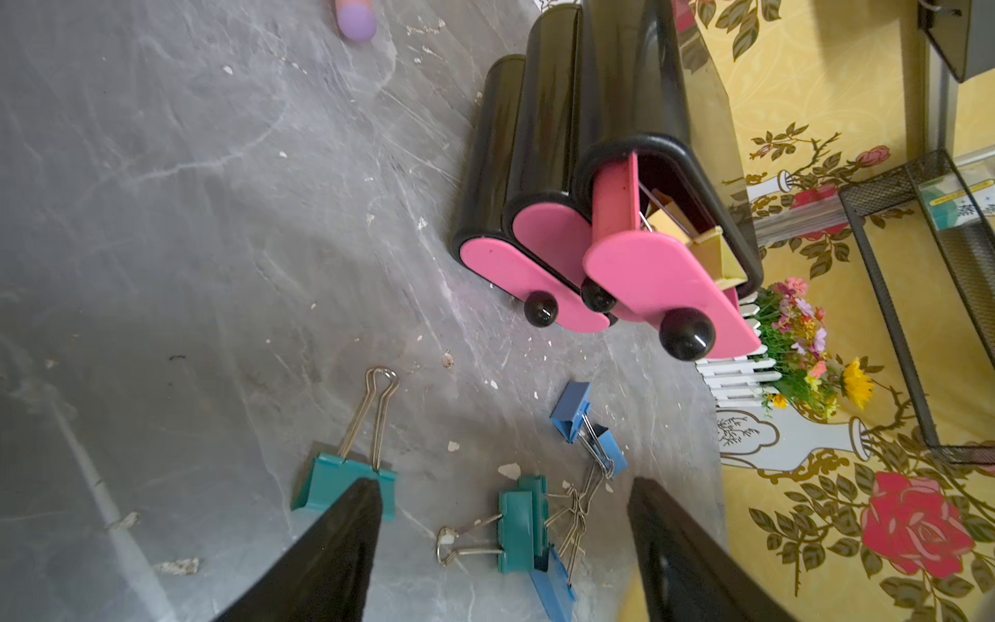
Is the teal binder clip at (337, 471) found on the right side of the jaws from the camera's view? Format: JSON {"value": false}
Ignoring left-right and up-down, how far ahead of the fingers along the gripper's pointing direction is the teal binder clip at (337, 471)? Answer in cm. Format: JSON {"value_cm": 6.9}
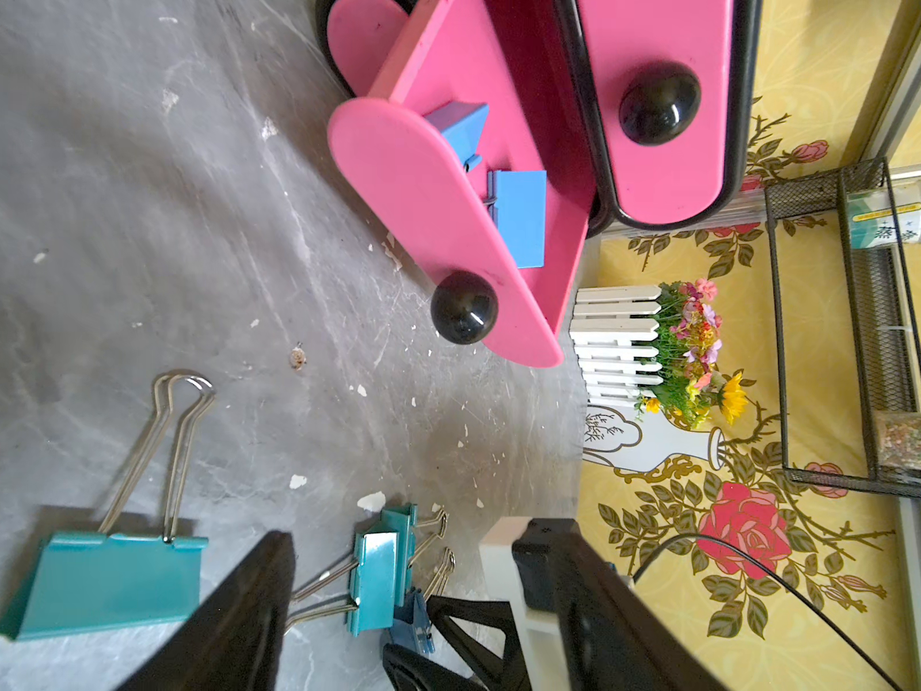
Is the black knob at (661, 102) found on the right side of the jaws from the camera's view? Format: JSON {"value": true}
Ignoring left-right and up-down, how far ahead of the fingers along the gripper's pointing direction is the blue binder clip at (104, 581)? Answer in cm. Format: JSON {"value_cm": 1.4}
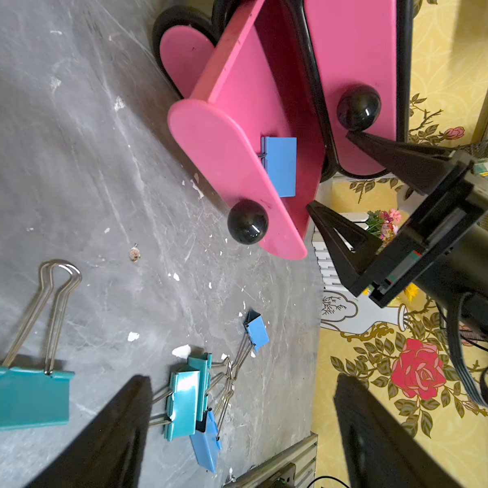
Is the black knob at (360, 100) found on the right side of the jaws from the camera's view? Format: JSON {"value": true}
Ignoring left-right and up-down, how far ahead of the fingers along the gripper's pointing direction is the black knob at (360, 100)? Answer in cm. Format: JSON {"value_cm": 15.4}
